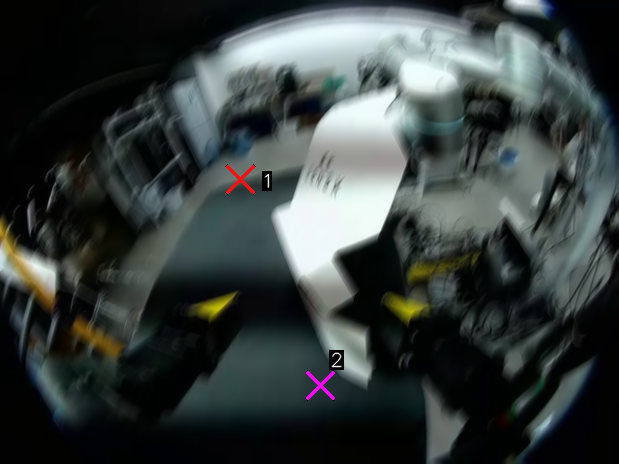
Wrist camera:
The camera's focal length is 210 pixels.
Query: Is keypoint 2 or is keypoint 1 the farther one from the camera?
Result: Keypoint 1
